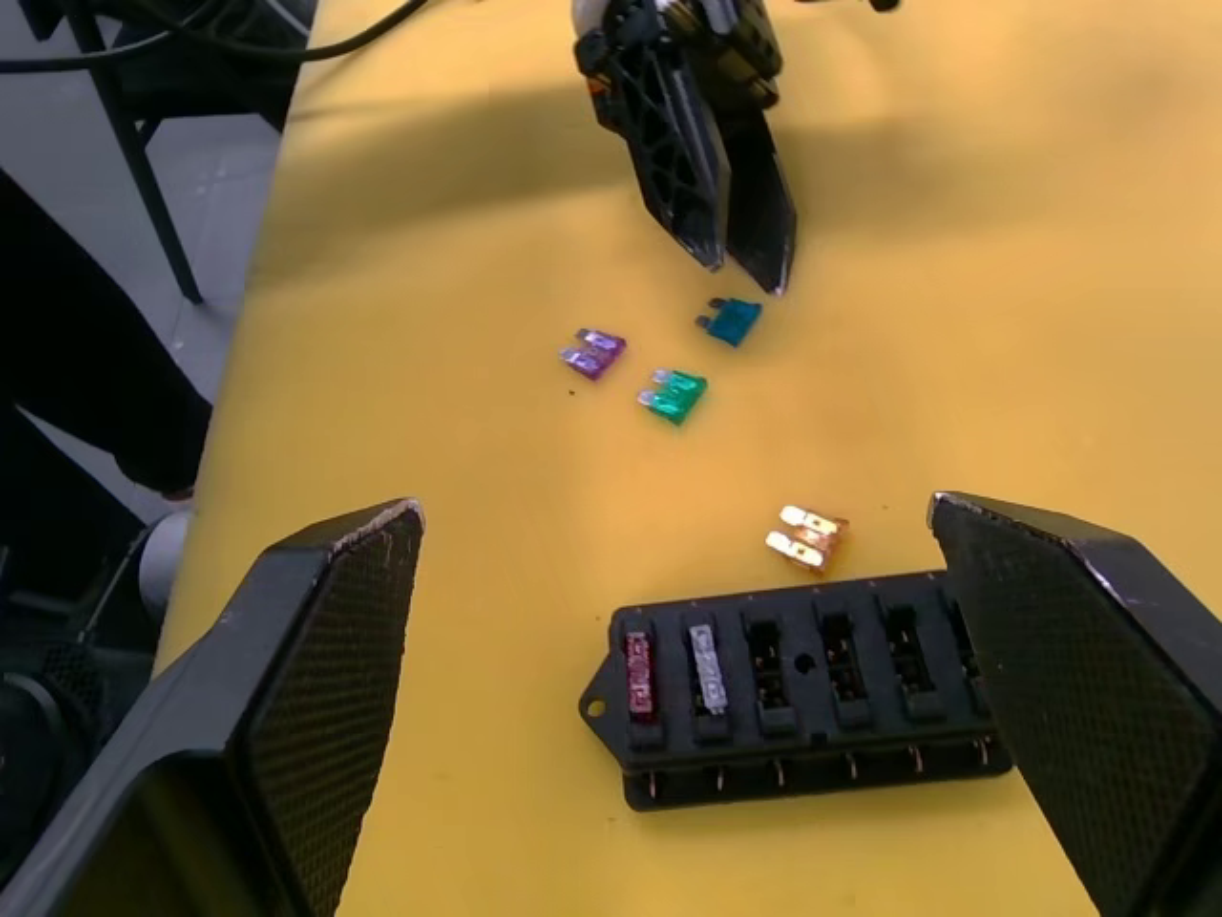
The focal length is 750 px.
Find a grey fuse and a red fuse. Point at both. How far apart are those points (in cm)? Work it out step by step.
Grey fuse: at (707, 669), depth ≈ 16.1 cm
Red fuse: at (636, 675), depth ≈ 16.4 cm
Difference across the image ≈ 1.5 cm
Depth difference = 16.4 - 16.1 = 0.3 cm
Distance = √(difference across the image² + depth difference²) = √(1.5² + 0.3²) = 1.5 cm
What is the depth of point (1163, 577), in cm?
7.0
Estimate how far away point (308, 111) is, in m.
0.348
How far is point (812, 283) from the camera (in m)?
0.256
